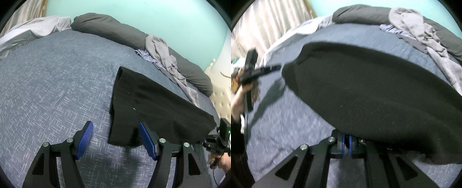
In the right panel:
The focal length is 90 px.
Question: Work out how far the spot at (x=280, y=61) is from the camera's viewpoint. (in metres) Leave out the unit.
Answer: 0.434

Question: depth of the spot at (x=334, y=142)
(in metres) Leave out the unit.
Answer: 0.075

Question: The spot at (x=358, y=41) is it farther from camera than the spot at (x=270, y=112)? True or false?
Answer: True.

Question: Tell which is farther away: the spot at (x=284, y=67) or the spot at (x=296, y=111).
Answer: spot at (x=284, y=67)

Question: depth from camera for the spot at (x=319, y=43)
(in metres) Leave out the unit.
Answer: 0.245

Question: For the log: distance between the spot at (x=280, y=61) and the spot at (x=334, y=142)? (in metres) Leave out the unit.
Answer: 0.625

